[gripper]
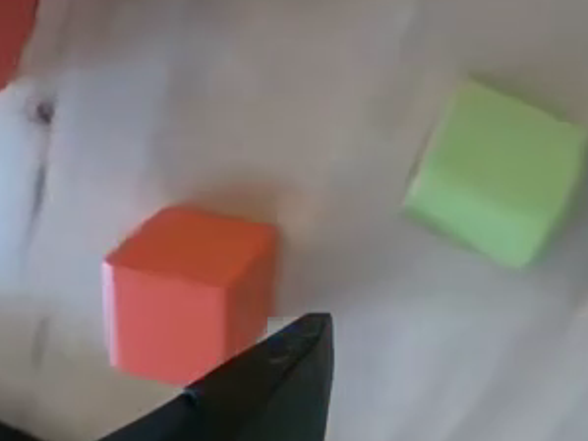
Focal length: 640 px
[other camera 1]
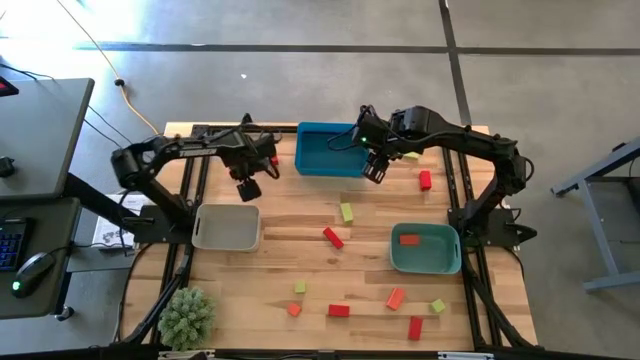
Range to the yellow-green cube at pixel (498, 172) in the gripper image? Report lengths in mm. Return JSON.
{"value_mm": 121}

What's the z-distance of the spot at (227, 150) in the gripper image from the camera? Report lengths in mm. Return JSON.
{"value_mm": 156}

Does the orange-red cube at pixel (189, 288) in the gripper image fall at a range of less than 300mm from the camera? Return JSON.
{"value": true}

